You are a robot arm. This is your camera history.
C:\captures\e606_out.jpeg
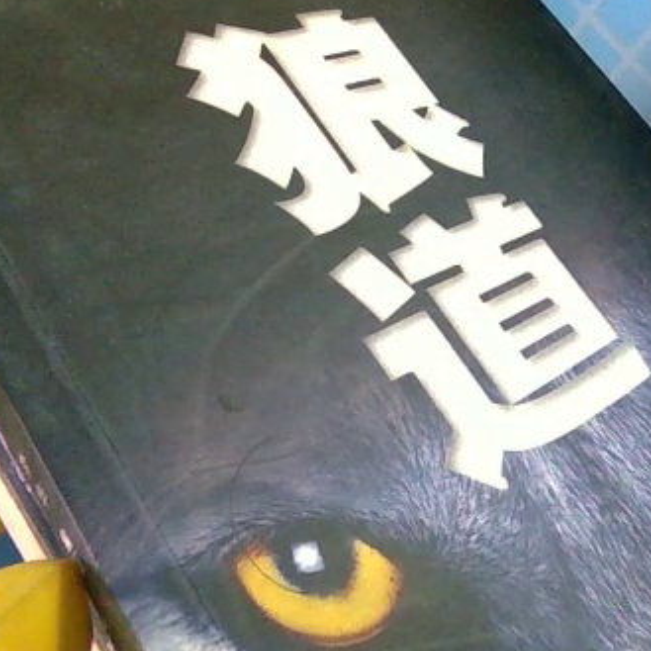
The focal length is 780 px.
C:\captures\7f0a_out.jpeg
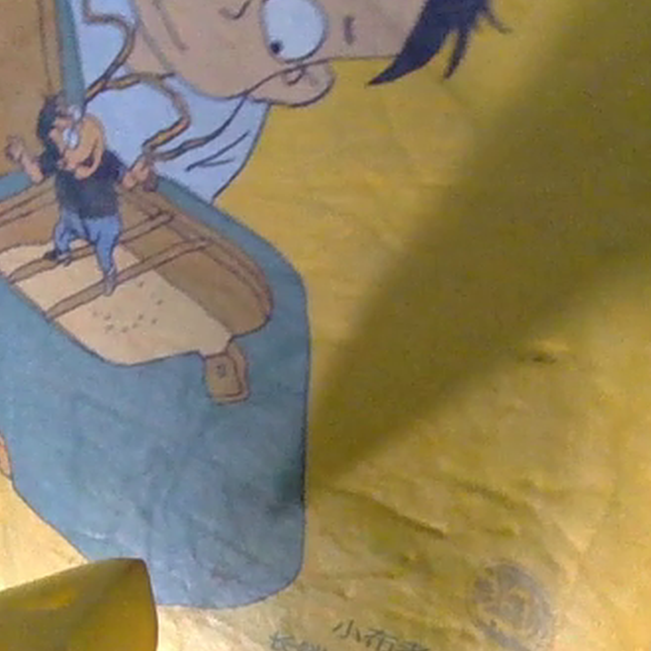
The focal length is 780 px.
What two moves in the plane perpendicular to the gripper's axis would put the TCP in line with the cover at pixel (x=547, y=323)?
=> 0.5 inches to the right, 1.5 inches up
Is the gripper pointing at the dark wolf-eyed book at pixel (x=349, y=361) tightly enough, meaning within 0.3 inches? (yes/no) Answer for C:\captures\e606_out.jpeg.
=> No
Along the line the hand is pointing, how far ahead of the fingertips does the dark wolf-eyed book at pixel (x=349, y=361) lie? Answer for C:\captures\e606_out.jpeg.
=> Approx. 1.2 inches
